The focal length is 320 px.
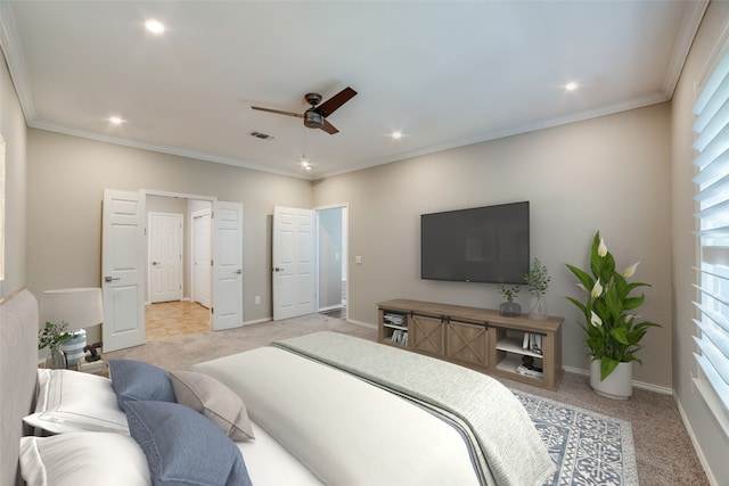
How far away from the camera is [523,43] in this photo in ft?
7.24

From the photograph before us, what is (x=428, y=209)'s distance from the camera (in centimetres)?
441

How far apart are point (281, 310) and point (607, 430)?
4.60 meters

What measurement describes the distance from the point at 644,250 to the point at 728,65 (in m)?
1.86

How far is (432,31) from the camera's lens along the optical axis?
2.09 meters

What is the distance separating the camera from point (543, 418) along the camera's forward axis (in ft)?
7.89

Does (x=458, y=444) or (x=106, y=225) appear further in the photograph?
(x=106, y=225)

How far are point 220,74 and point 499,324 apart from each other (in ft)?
11.0

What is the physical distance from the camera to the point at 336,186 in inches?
226

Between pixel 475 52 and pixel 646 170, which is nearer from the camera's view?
pixel 475 52

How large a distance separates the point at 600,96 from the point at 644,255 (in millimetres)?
1486

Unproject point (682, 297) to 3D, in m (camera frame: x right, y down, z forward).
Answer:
(2.33, 0.40, 2.36)

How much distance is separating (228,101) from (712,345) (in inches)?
155

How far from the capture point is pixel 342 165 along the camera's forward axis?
5344 mm

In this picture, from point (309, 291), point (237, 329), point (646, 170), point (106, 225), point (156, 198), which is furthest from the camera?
point (156, 198)

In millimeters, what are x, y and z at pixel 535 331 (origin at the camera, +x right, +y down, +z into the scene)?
(1584, 821, 2982)

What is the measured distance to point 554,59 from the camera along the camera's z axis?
7.80 feet

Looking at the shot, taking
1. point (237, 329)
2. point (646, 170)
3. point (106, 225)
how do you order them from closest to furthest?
point (646, 170) → point (106, 225) → point (237, 329)

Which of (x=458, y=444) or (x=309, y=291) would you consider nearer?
(x=458, y=444)

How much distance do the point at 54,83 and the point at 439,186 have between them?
4.00 m

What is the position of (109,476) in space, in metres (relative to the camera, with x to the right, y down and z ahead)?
(-0.61, 0.56, 0.77)

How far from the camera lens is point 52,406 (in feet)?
3.62

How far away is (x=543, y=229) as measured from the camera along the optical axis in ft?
11.3
